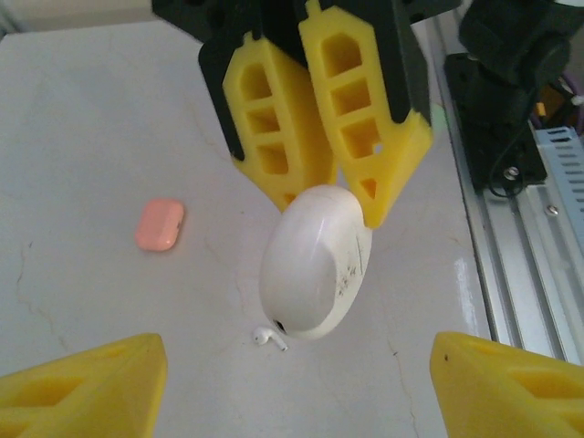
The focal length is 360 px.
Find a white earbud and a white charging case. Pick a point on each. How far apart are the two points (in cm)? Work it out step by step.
White earbud: at (269, 334), depth ≈ 32.1 cm
White charging case: at (315, 265), depth ≈ 9.3 cm
Difference in the image plane ≈ 9.5 cm
Depth difference = 32.1 - 9.3 = 22.8 cm
Straight-line distance = √(difference in the image plane² + depth difference²) = √(9.5² + 22.8²) = 24.7 cm
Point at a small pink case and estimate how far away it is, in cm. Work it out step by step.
Pixel: (160, 224)
Edge pixels: (151, 251), (168, 198)
Apparent span = √((168 - 151)² + (251 - 198)²) = 56 px
Physical span ≈ 6.0 cm
Depth = focal length × physical span / apparent span = 360 × 6.0 / 56 = 38.6 cm
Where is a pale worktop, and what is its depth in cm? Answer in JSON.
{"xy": [82, 119], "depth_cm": 49.9}
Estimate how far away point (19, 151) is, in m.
0.48
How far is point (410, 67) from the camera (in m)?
0.10
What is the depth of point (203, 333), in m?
0.33
